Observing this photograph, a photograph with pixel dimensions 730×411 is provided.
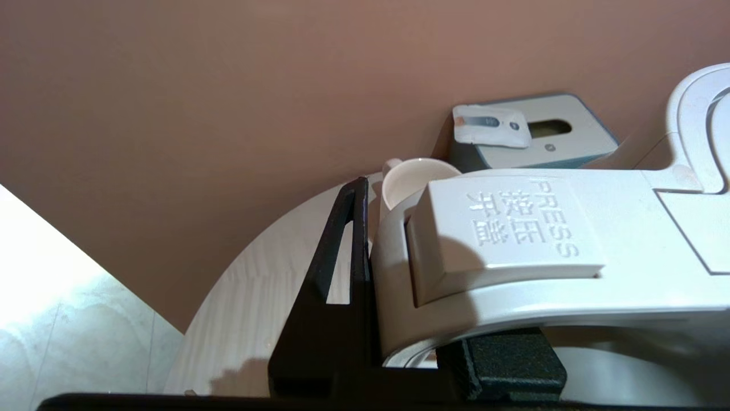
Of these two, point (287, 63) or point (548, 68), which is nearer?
point (287, 63)

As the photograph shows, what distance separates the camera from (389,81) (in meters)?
0.435

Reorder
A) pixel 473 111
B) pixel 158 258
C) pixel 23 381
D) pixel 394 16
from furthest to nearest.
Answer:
pixel 23 381, pixel 158 258, pixel 473 111, pixel 394 16

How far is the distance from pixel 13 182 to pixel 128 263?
0.204 m

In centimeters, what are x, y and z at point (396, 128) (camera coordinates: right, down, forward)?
(4.0, -10.8, 49.9)

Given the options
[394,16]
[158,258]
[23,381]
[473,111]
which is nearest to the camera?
[394,16]

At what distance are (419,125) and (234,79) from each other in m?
0.242

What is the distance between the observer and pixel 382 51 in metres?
0.400

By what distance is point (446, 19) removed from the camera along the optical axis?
0.390m

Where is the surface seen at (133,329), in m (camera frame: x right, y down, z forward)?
(-0.762, 0.392, 1.203)

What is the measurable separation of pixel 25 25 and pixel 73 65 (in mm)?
40

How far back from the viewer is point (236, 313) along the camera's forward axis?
417 mm

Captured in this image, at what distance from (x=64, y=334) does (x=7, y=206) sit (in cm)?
71.1

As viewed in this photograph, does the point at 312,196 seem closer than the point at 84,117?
No

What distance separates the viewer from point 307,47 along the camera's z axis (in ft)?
1.236

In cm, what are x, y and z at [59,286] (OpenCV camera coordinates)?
(-107.8, 27.3, 128.9)

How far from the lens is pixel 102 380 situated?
110.4 cm

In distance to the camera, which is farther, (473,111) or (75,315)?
(75,315)

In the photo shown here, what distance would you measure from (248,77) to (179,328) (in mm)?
662

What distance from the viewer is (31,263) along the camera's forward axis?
134.4 cm

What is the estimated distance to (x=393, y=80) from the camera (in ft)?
1.427

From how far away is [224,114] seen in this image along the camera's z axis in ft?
1.350

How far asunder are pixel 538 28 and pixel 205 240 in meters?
0.541
